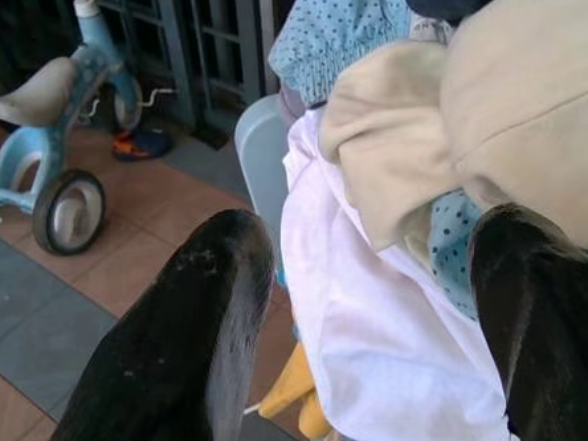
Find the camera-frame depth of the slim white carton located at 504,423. I can't find the slim white carton in this picture.
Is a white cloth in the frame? Yep
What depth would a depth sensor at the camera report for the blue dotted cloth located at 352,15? ~27.9 centimetres
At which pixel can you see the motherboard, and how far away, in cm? This photo doesn't show any motherboard.
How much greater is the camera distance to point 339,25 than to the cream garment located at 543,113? ~14.9 centimetres
